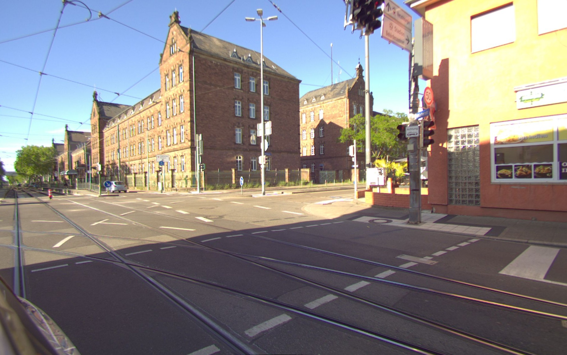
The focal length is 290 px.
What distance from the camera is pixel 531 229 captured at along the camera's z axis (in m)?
7.62

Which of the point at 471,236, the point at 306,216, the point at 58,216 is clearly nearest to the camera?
the point at 471,236

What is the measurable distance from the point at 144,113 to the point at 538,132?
54.8m

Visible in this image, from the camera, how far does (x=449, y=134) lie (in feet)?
33.6

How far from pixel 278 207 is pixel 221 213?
393 centimetres

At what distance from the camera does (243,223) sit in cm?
989

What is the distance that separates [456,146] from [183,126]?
33637mm

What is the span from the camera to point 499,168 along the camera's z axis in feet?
30.2

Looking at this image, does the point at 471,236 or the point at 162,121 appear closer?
the point at 471,236

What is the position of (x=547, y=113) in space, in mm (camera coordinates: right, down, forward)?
(7540, -1715, 8272)

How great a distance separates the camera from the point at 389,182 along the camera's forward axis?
56.9ft

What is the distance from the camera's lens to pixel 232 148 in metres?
40.9

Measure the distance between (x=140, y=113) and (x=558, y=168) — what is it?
2243 inches

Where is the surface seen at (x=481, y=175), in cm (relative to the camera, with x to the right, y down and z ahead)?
(648, -3, 943)

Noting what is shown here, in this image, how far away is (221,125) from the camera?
39.7 m

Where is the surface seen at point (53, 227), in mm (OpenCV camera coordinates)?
(-7305, 1600, 9553)

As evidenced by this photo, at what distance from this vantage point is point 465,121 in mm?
9781

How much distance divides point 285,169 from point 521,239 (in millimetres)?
41088

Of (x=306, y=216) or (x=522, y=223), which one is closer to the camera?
(x=522, y=223)

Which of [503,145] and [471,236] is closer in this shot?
[471,236]

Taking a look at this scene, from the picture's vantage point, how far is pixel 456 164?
33.1ft

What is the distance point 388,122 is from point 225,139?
29363 mm

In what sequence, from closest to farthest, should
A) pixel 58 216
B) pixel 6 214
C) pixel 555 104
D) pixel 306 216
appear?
pixel 555 104, pixel 306 216, pixel 58 216, pixel 6 214
